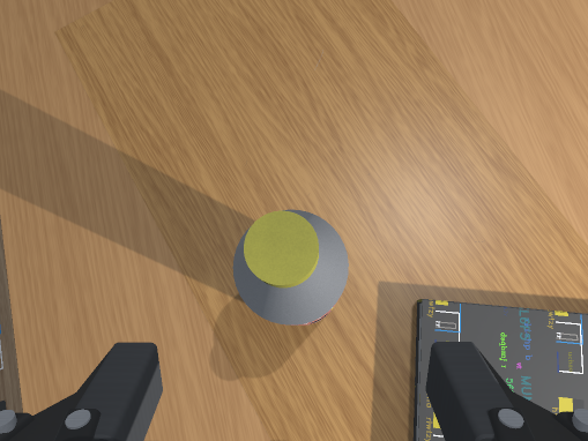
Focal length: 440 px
- For this image, determine the depth of the bottle seen at x=289, y=262. Report lengths in cm. No need to be exact. Leave out the unit.
= 17
- For this image, determine the depth of the book seen at x=513, y=348. Report lengths in cm. No need to be exact. Leave out the unit.
= 31
- For this image, determine the depth of point x=389, y=311. Report lengths in cm. No need to be exact. Leave out the unit.
= 33
- For this image, determine the depth of point x=36, y=323. Report lengths in cm. No need to be exact. Leave out the unit.
= 35
- For this image, determine the depth of point x=57, y=398. Report lengths in cm. No need to be exact. Leave out the unit.
= 33
- For this image, determine the depth of point x=421, y=67. Report lengths in cm. No need to be exact. Leave out the unit.
= 38
